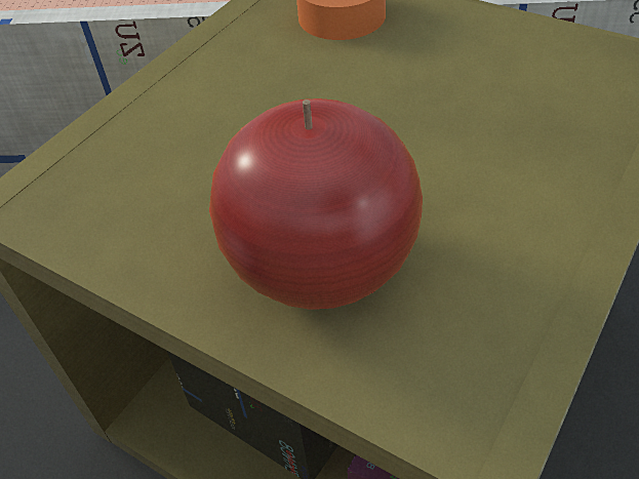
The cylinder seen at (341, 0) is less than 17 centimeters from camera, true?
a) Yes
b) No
b) No

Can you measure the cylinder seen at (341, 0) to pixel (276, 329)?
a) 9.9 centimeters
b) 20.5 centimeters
b) 20.5 centimeters

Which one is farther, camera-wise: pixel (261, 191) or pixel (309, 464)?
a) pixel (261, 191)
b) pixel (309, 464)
b) pixel (309, 464)

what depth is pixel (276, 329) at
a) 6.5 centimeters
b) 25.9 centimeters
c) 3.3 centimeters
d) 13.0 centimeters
b) 25.9 centimeters

